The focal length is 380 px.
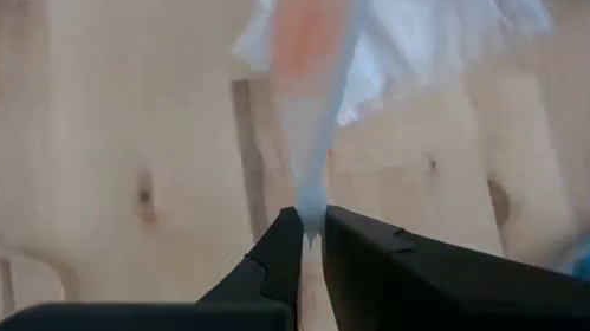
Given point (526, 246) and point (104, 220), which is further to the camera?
point (526, 246)

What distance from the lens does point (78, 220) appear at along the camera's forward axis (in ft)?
0.595

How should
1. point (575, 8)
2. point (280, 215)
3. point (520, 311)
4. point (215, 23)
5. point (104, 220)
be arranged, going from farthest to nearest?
point (575, 8) → point (215, 23) → point (104, 220) → point (280, 215) → point (520, 311)

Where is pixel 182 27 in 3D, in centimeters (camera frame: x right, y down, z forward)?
(-6.1, -7.4, 20.1)

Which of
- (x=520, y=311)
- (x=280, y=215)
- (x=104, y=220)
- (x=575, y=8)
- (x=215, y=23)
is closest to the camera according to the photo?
(x=520, y=311)

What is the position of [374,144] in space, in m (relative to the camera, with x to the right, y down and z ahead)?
(0.042, -0.011, 0.209)

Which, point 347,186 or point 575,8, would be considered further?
point 575,8

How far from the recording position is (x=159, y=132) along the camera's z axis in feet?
0.631

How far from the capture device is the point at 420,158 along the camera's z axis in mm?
212

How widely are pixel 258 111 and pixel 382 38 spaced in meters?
0.083

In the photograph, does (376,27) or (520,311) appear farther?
(376,27)

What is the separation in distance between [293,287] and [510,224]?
0.193 meters

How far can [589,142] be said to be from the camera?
0.229m

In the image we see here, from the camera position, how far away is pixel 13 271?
0.174 meters

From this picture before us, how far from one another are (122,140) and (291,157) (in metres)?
0.087

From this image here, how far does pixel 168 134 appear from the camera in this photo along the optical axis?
19.3 centimetres

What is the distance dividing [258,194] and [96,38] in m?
0.119

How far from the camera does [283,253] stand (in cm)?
7.5

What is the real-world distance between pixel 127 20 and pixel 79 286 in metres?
0.138

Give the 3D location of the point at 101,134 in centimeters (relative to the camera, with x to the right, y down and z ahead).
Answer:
(-9.9, -1.6, 18.8)

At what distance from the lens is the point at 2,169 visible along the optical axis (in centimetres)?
17.8

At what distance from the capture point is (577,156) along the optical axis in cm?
22.7

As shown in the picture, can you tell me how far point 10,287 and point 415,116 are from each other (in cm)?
22.3
